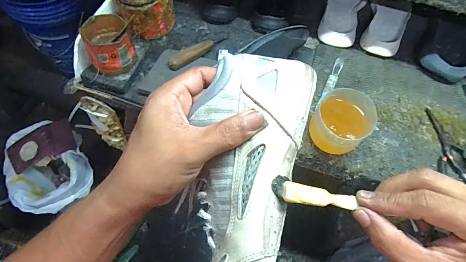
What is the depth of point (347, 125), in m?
0.432
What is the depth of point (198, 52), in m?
0.554
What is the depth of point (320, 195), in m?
0.215
